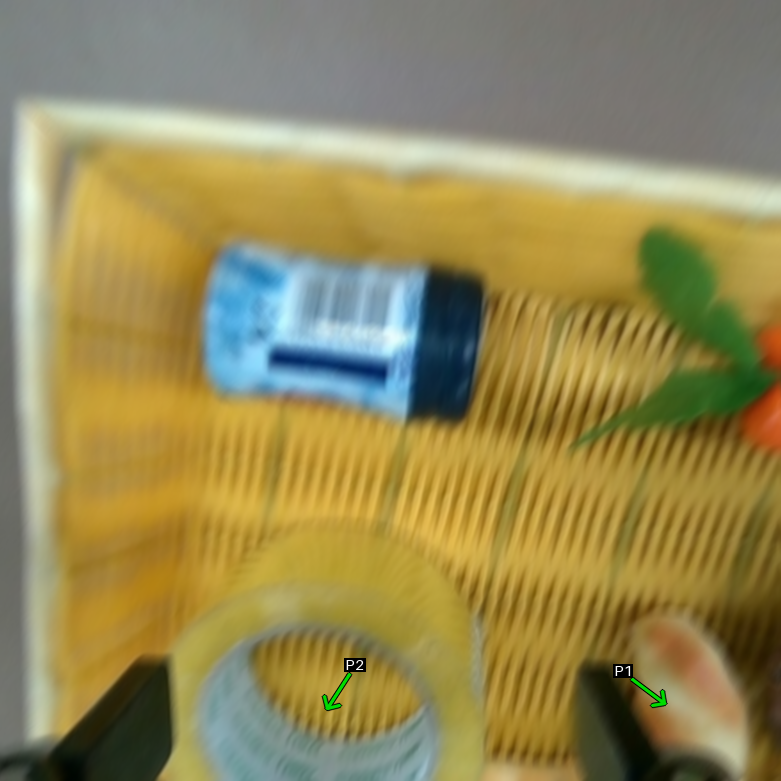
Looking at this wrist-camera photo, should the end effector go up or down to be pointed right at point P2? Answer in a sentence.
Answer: That's a move down.
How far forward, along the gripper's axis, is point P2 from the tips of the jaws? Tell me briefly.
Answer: Around 10.9 centimetres to go.
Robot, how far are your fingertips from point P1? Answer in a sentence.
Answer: It measures 12.6 centimetres.
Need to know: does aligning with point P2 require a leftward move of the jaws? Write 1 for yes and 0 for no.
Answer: 1
